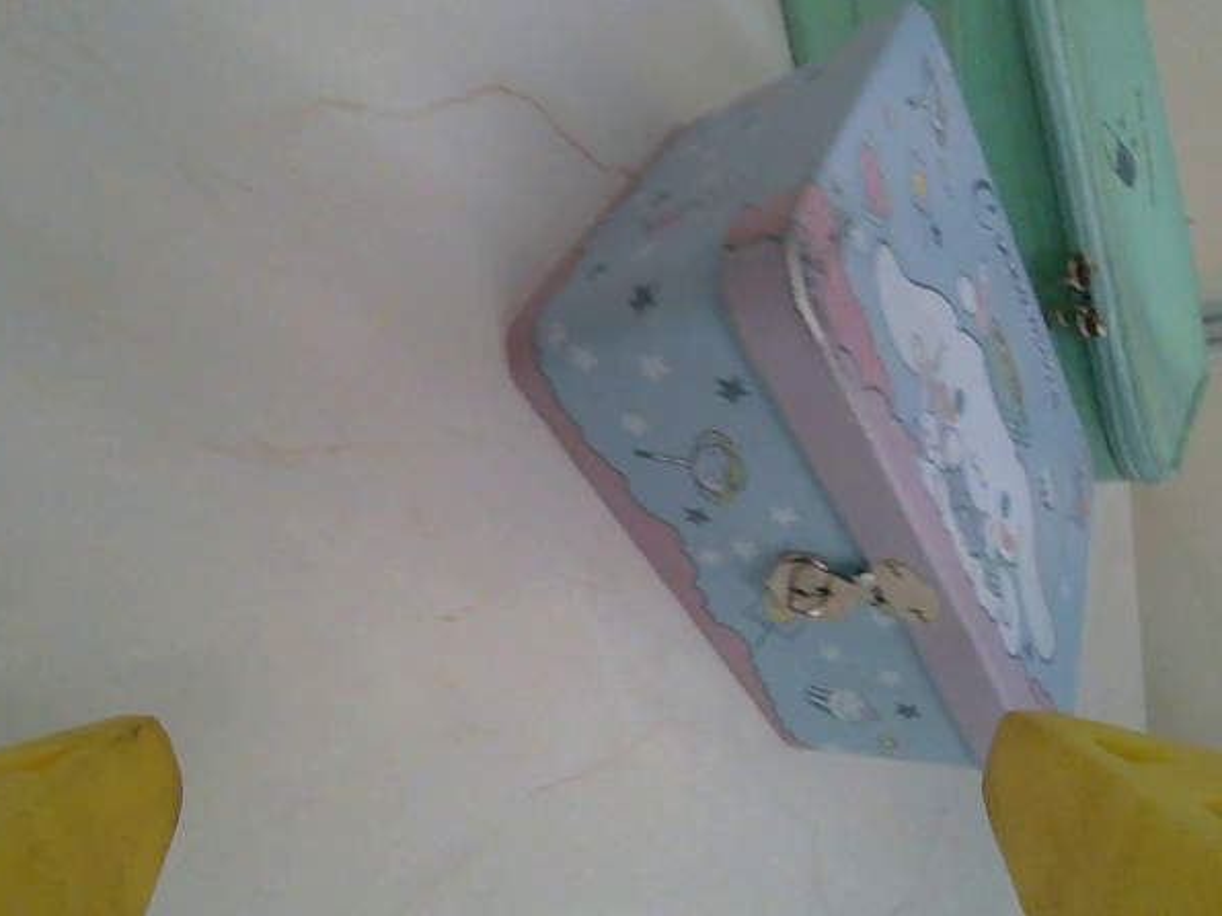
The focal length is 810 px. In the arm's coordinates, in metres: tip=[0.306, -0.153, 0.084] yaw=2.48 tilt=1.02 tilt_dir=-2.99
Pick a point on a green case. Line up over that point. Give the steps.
Green case: pixel (1050, 48)
Spot straight below the gripper: (283, 719)
Offset right in the picture ≈ 0.200 m
Offset up in the picture ≈ 0.197 m
Picture right, in the arm's axes = (cos(yaw), sin(yaw)) = (cos(2.48), sin(2.48)) = (-0.789, 0.614)
Picture up, in the arm's axes = (-sin(yaw), cos(yaw)) = (-0.614, -0.789)
Move = offset right × picture right + offset up × picture up = 0.200 × (-0.789, 0.614) + 0.197 × (-0.614, -0.789) = (-0.279, -0.033) m
Target = tip + move = (0.306, -0.153) + (-0.279, -0.033) = (0.027, -0.186) m
Length of the move = √((-0.279)² + (-0.033)²) = 0.281 m
Lined up to begin with (within 0.02 m)? 0.281 ≥ 0.02, so no
